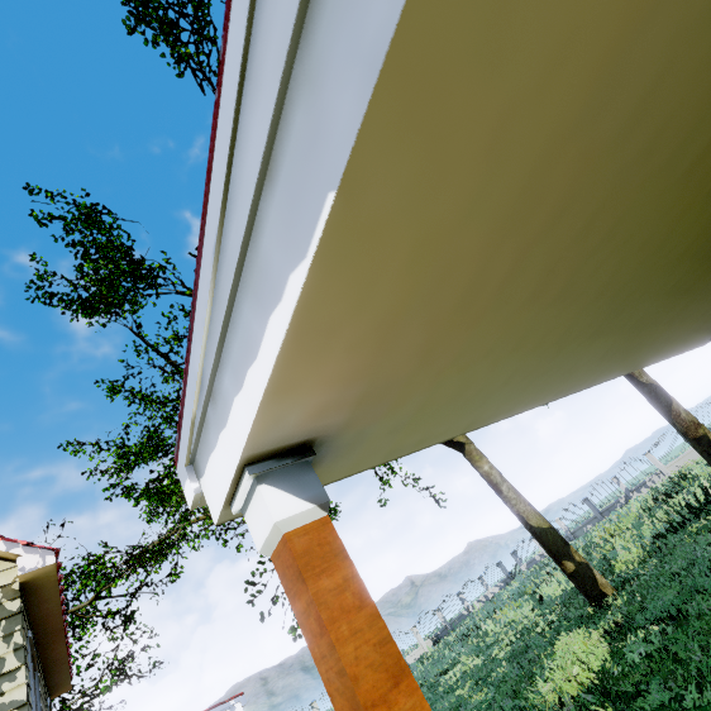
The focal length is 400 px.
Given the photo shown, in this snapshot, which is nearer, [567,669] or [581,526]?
[567,669]

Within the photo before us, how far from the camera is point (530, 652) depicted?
12.3 meters

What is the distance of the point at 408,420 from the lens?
1.42m

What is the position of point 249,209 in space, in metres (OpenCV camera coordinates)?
(-0.21, -0.29, 0.78)

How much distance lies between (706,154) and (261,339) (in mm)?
1368

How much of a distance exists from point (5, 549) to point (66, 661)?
18.7ft

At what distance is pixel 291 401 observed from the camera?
0.93 meters

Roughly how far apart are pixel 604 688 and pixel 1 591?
32.5ft

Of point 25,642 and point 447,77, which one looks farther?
point 25,642

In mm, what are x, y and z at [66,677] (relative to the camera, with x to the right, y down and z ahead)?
(-7742, 8599, 10838)

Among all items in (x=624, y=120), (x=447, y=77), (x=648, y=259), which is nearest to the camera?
(x=447, y=77)

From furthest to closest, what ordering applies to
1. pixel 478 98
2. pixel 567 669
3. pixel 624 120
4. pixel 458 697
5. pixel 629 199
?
pixel 458 697 → pixel 567 669 → pixel 629 199 → pixel 624 120 → pixel 478 98

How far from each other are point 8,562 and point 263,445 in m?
8.61

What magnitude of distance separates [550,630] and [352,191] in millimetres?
16690

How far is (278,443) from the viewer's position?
104 cm

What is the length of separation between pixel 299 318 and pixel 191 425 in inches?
25.9

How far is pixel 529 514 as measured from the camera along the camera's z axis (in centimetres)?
1325

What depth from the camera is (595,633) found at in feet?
31.6

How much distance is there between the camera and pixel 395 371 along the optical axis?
1100 millimetres

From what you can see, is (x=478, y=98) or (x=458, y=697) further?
(x=458, y=697)

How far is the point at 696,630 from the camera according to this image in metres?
6.62

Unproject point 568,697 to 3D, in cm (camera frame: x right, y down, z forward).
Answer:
(354, 570, 688)

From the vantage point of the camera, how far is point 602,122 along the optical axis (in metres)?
0.81
